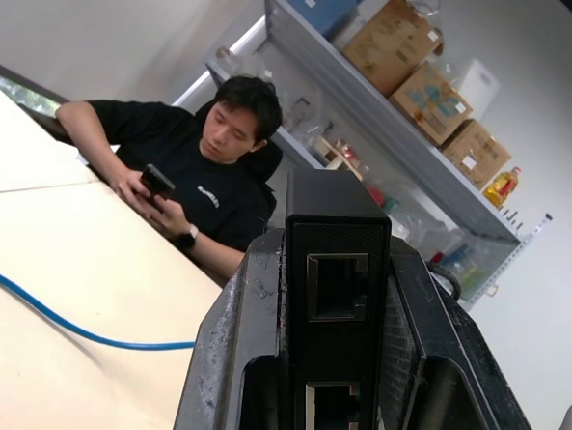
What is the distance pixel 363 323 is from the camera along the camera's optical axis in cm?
7.5

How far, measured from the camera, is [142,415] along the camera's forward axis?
28.3 centimetres

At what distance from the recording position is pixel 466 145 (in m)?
1.55

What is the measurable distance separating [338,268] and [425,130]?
5.192 feet

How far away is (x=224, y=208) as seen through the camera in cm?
105.0

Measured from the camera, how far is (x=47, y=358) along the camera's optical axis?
25.6cm

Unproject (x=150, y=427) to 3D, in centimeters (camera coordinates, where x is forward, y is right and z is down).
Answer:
(28.0, -10.0, 15.7)

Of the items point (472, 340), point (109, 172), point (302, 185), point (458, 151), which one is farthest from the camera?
point (458, 151)

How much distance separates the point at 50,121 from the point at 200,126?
0.38 metres

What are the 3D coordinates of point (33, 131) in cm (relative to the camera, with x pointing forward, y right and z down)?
(57.0, -38.3, -12.6)

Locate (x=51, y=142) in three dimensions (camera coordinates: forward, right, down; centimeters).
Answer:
(60.0, -37.3, -11.5)

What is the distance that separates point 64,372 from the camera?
0.26 m

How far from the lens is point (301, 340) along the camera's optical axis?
0.247 feet

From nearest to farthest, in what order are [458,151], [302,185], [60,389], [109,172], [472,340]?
[472,340] → [302,185] → [60,389] → [109,172] → [458,151]

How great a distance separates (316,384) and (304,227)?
3.2 cm

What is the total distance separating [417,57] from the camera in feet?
4.95

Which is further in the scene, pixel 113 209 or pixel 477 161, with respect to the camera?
pixel 477 161

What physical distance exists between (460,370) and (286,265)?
0.113 feet

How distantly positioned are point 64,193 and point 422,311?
1.724 feet

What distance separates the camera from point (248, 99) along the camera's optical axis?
0.99 meters

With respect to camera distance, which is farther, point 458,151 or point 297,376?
point 458,151

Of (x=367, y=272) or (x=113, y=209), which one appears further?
(x=113, y=209)

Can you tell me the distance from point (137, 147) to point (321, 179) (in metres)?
1.02
